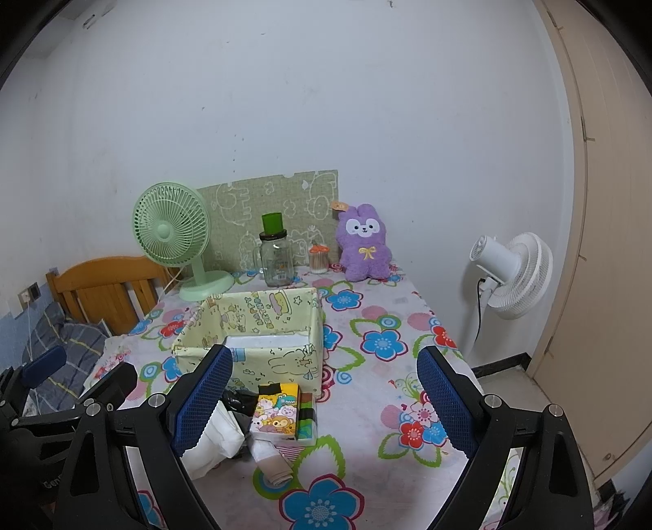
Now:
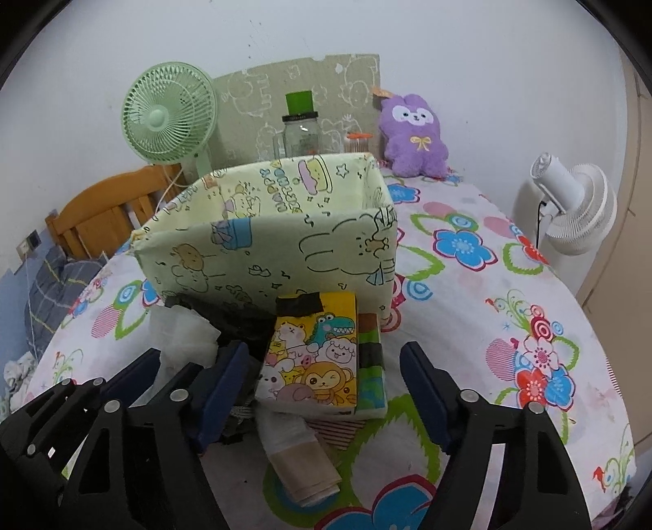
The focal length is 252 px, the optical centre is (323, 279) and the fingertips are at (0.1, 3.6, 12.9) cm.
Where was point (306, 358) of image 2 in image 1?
[273, 414]
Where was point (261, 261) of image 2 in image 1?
[249, 367]
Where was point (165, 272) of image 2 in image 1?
[194, 368]
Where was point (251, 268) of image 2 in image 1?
[244, 370]
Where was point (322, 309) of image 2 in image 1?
[280, 391]
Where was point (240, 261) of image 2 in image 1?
[239, 367]
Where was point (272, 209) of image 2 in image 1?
[254, 323]
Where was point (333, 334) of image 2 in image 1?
[285, 403]
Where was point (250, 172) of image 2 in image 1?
[238, 298]
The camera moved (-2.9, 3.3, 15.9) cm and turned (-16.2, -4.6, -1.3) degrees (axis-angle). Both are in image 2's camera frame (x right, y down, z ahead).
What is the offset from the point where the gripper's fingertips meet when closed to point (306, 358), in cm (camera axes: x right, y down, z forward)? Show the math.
Same point in image 1: (273, 414)
Lens distortion: too large to triangulate
Depth by eye: about 12.6 cm
Right of the camera: about -0.9 cm
Down from the camera: about 4.1 cm
Offset = (right, down, depth) - fingertips = (-0.9, 4.1, 12.6) - (0.1, 3.6, 12.9) = (-1.0, 0.5, -0.3) cm
If I closed now, would that point be between the fingertips? yes
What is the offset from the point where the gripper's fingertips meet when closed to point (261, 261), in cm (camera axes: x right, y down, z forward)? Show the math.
Same point in image 1: (249, 367)
Lens distortion: too large to triangulate
Depth by eye: about 15.4 cm
Right of the camera = (x - centre x) * depth / focal length = (261 - 323) * 15.4 / 252 = -3.8 cm
Down from the camera = (y - centre y) * depth / focal length = (261 - 279) * 15.4 / 252 = -1.1 cm
Offset = (right, down, depth) - fingertips = (-3.8, -1.1, 15.4) - (0.1, 3.6, 12.9) = (-3.9, -4.7, 2.5) cm
If I closed now, would that point be between the fingertips? no
